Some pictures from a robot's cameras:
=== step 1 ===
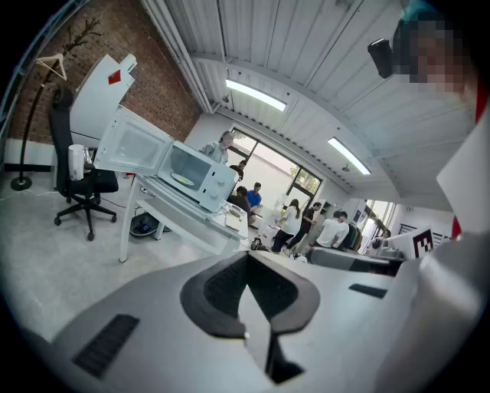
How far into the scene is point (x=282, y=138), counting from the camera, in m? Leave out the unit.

2.96

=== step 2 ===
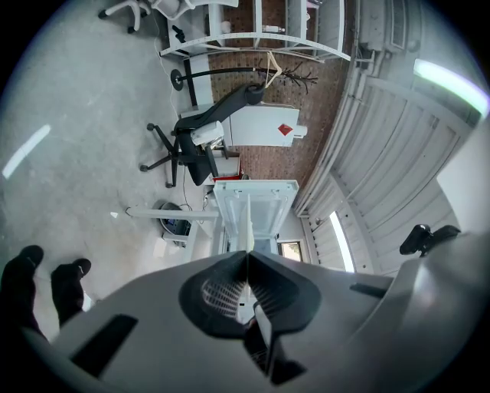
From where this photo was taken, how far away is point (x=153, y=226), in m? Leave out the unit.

0.83

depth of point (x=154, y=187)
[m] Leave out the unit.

0.85

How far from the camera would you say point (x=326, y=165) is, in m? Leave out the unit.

1.93

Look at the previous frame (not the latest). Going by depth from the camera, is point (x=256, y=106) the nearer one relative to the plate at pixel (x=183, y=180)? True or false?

False

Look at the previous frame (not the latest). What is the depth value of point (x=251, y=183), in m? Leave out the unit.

3.33

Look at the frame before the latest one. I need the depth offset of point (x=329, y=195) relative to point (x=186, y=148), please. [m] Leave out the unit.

2.66

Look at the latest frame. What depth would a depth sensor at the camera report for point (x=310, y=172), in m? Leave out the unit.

2.45

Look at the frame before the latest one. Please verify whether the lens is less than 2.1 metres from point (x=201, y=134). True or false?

False

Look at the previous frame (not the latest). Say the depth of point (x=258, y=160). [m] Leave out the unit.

3.28

